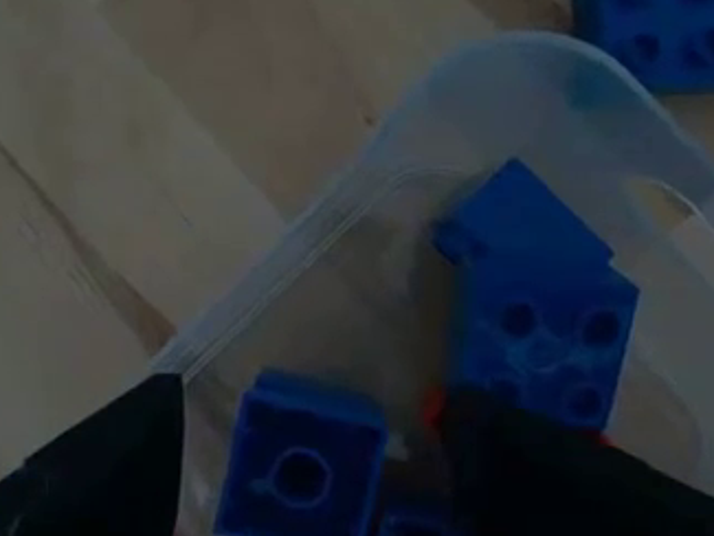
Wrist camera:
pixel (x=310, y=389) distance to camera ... 6.8 inches
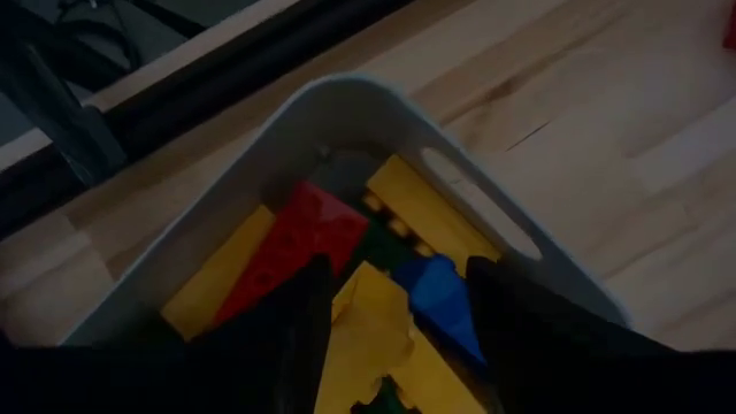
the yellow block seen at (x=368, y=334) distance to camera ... 5.0 inches
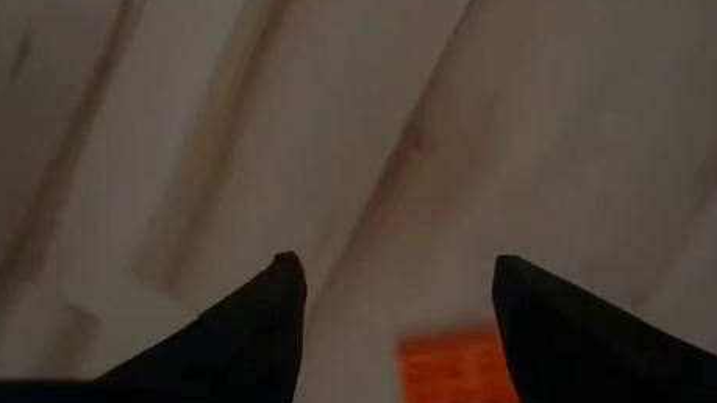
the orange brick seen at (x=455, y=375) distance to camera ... 9.0 inches
